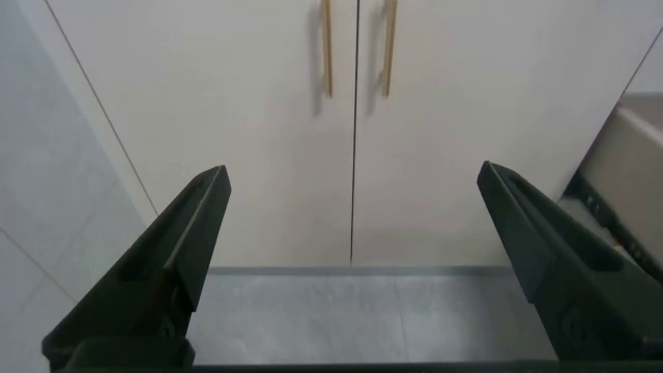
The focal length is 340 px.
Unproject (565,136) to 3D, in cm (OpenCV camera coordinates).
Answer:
(38.6, -8.5, 54.1)

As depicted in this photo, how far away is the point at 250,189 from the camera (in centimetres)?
62.0

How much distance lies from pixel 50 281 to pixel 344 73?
51.7 centimetres

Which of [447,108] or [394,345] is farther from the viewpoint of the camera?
[394,345]

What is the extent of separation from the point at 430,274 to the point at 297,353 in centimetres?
39.3

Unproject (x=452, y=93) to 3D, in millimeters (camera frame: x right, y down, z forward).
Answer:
(180, -138, 487)

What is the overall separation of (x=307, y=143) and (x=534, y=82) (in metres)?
0.346

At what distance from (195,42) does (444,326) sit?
2.549 feet

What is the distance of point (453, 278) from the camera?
893 mm

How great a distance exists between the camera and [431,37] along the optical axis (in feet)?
1.416

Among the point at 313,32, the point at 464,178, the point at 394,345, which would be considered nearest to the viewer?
the point at 313,32

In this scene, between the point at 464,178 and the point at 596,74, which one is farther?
the point at 464,178

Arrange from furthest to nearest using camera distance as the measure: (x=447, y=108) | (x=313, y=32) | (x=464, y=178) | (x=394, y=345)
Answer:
(x=394, y=345), (x=464, y=178), (x=447, y=108), (x=313, y=32)

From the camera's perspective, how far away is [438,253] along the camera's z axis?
761mm

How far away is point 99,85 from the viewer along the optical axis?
48.2 cm

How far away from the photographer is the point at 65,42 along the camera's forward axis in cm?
44.2

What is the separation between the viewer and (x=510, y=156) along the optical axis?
1.871ft

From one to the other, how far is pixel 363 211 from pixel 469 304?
41.0cm

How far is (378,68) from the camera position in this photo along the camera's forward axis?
0.461 meters

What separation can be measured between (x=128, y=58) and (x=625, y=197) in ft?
2.491

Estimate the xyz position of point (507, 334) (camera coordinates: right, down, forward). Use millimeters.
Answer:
(417, 341, 774)

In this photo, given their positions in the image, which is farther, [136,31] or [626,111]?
[626,111]

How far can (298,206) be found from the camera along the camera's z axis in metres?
0.654
